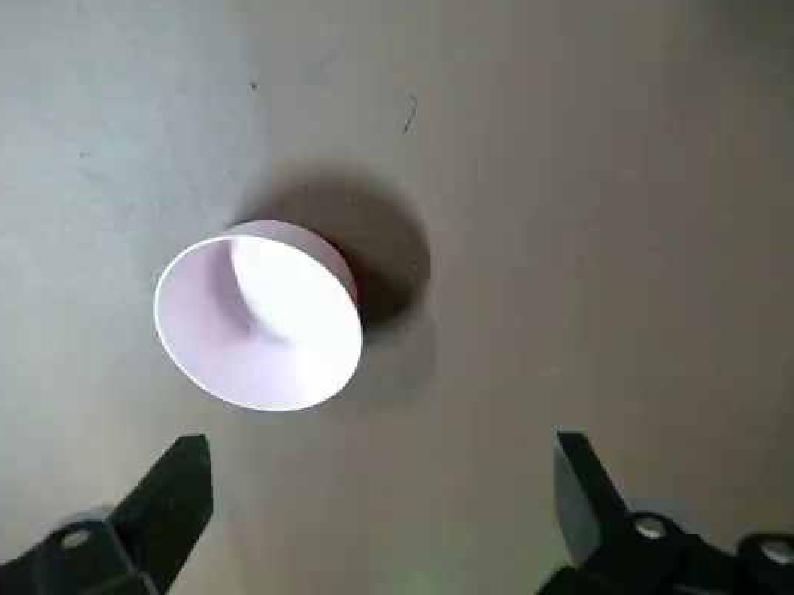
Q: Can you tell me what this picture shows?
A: A pale pink, round, open-topped container sits on a plain greyish-beige surface, with two black gripper fingers reaching in from the bottom corners.
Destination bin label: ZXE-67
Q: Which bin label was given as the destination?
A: ZXE-67
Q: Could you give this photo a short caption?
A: Pale pink cup near a black gripper
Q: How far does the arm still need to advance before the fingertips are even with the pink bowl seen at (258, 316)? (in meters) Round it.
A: It's 0.24 meters.
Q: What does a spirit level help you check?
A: Whether a surface is level or plumb
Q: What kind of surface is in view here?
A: A plain, smooth greyish-beige surface
